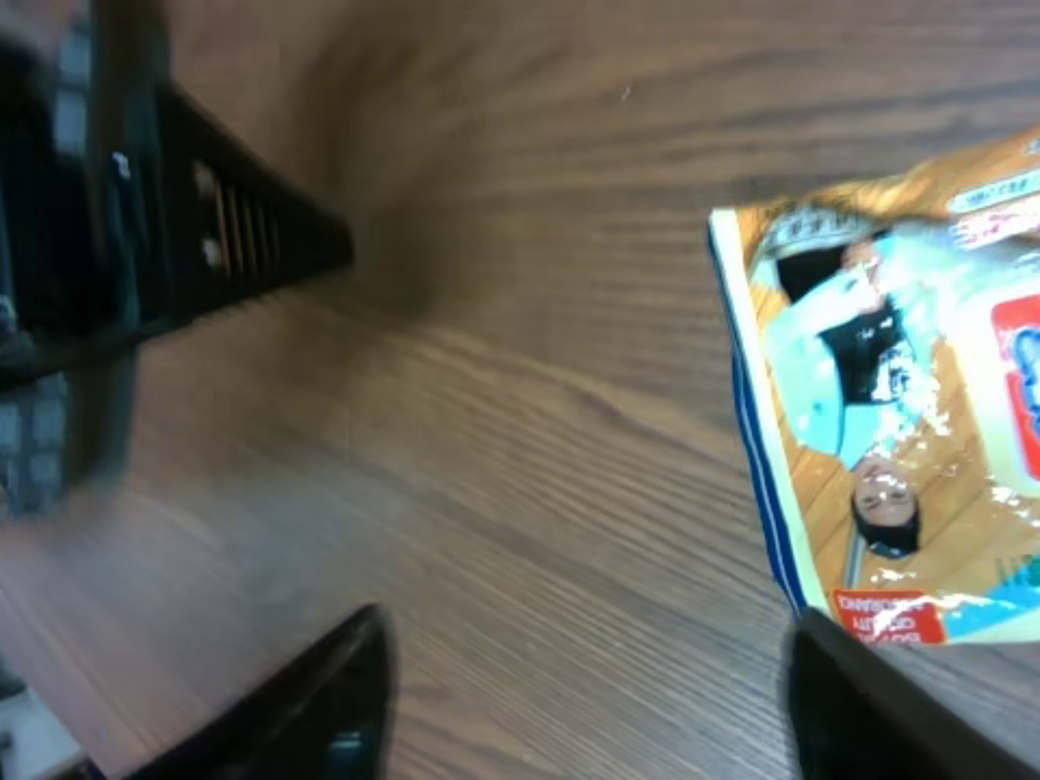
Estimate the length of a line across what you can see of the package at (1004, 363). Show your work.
True size ~ 13.7 cm
Opposite edges: (997, 143), (1014, 641)
Size in pixels = sqrt((1014 - 997)**2 + (641 - 143)**2) = 498 px
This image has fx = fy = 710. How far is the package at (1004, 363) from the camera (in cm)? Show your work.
Depth = focal length * true size / size in pixels = 710 * 13.7 / 498 = 19.5 cm
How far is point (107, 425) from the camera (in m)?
0.48
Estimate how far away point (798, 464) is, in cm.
22.5
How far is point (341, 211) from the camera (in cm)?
34.0
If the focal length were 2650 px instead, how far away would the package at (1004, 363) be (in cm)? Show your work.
Depth = focal length * true size / size in pixels = 2650 * 13.7 / 498 = 72.9 cm
